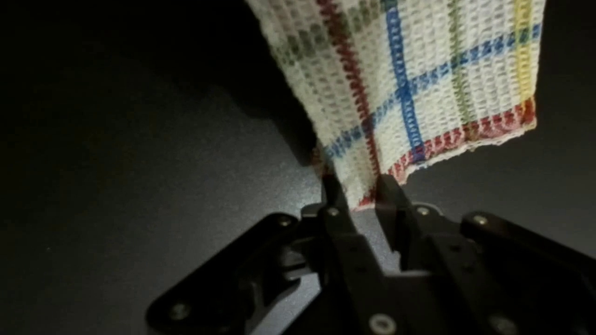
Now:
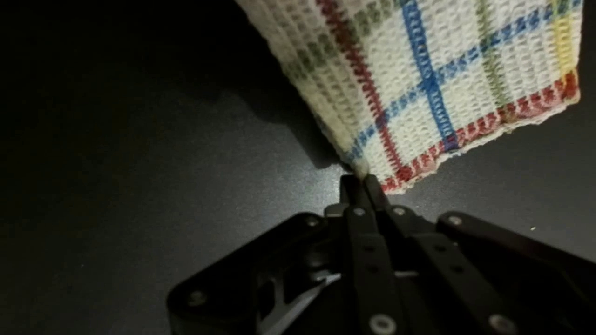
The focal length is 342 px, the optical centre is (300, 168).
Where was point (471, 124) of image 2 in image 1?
[438, 137]
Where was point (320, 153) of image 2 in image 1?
[303, 150]
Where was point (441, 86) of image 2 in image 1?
[414, 96]
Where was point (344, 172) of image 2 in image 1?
[324, 171]
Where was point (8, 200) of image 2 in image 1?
out of view
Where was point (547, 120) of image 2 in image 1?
[507, 142]
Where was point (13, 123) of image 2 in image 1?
out of view
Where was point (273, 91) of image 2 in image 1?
[261, 88]
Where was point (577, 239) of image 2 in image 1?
hidden
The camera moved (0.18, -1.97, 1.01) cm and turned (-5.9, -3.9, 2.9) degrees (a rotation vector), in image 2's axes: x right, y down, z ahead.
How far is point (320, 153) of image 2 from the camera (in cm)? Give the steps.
Same point in image 1: (303, 150)
Lens distortion: small
Without the rotation = (303, 150) rotated by (5.9, 3.9, -2.9) degrees = (325, 114)
Disparity in y = 114 - 153 = -39 px
Pixels from centre = 114 - 168 = -54 px
Depth = (focal length × move down - pixels from centre × move ahead) / disparity = (342 × (-1.97) - (-54) × 1.01) / (-39) = (-673.74 - (-54.54)) / (-39) = -619.2 / (-39) = 15.9 cm
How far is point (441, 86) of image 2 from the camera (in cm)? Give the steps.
Same point in image 1: (414, 96)
Lens distortion: small
Without the rotation = (414, 96) rotated by (5.9, 3.9, -2.9) degrees = (439, 49)
Disparity in y = 49 - 86 = -37 px
Pixels from centre = 49 - 168 = -119 px
Depth = (focal length × move down - pixels from centre × move ahead) / disparity = (342 × (-1.97) - (-119) × 1.01) / (-37) = (-673.74 - (-120.19)) / (-37) = -553.55 / (-37) = 15.0 cm
